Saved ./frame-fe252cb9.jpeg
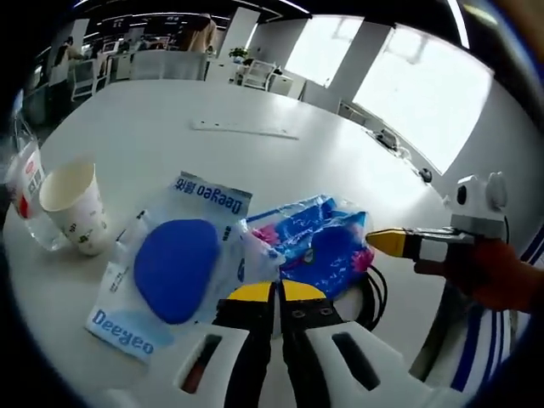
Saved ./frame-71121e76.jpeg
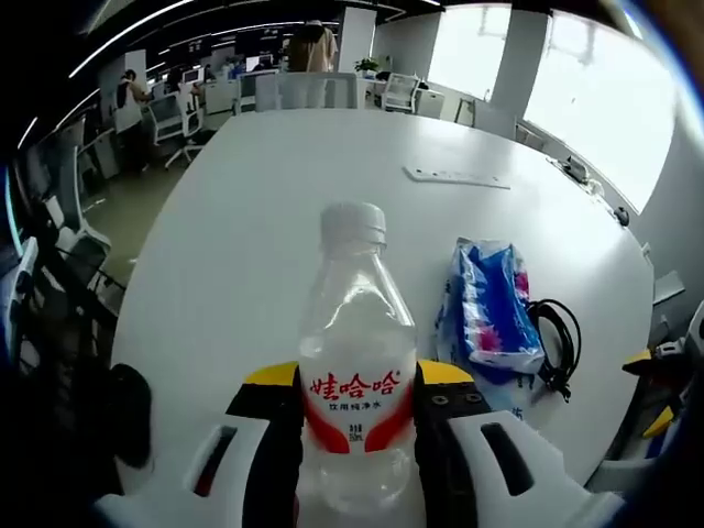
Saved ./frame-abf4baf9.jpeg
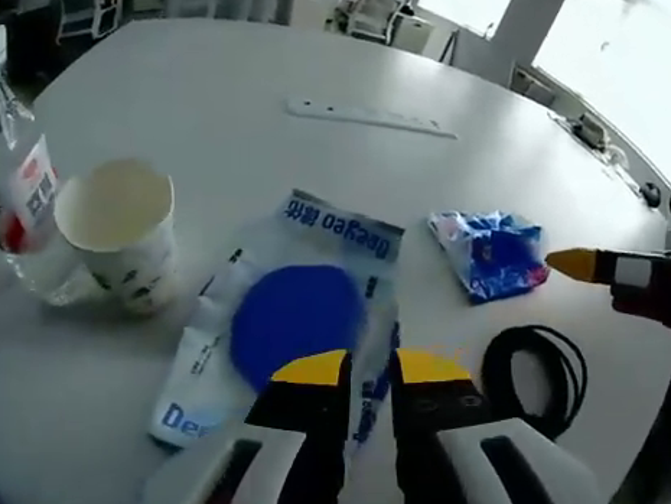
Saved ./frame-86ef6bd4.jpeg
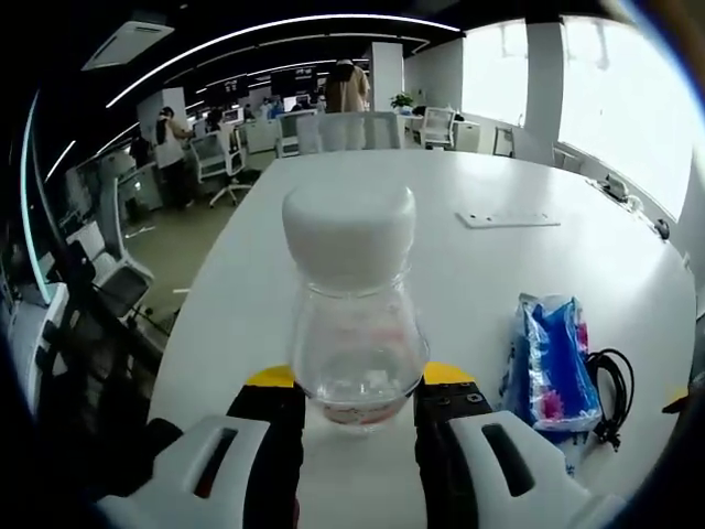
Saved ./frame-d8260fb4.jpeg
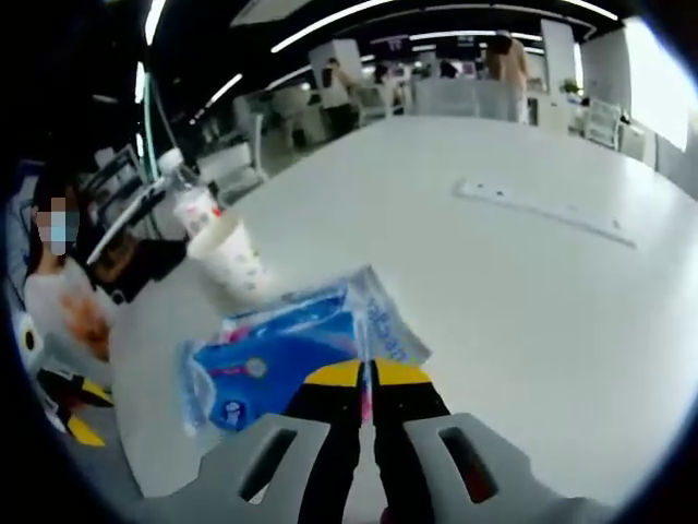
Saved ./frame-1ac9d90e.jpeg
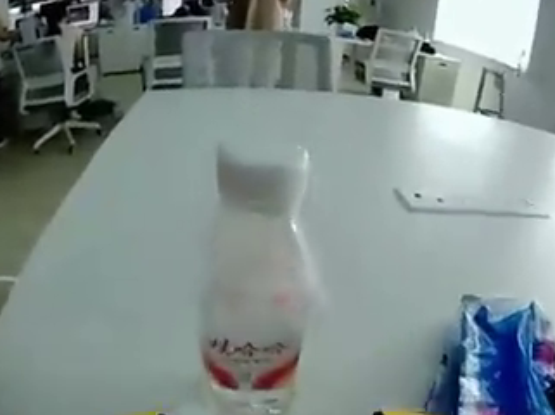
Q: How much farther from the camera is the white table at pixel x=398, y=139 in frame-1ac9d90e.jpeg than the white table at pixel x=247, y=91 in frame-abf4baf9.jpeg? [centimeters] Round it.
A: 30 cm
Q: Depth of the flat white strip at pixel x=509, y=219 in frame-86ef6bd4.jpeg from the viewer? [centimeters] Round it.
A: 39 cm
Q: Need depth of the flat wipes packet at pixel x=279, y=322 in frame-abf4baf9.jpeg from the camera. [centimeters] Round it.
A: 18 cm
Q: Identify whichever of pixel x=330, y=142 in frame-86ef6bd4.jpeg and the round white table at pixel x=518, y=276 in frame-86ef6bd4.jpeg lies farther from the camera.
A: pixel x=330, y=142 in frame-86ef6bd4.jpeg
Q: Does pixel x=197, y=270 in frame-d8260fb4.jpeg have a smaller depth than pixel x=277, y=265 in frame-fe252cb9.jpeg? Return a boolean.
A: false
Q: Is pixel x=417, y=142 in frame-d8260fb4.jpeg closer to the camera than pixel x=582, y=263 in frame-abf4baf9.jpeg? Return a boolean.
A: false
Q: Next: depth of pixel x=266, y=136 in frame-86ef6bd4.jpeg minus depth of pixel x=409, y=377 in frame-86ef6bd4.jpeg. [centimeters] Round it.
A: 367 cm
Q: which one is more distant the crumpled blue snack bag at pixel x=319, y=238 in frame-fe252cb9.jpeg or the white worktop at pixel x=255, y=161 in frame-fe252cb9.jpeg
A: the white worktop
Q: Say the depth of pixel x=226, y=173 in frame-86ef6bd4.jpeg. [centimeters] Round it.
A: 213 cm
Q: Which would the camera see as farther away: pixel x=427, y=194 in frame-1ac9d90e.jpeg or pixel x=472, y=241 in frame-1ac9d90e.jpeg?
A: pixel x=427, y=194 in frame-1ac9d90e.jpeg
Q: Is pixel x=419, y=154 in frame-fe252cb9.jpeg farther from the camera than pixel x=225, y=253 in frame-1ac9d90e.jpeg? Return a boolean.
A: true
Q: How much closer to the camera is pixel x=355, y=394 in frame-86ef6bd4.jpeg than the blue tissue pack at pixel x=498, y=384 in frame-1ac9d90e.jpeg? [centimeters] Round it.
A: 12 cm
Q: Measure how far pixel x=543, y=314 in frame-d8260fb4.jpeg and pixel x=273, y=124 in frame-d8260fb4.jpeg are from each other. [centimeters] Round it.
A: 423 cm
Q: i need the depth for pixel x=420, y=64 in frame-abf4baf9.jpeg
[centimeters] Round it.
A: 79 cm
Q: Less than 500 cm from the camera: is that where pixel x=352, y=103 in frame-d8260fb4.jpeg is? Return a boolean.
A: true
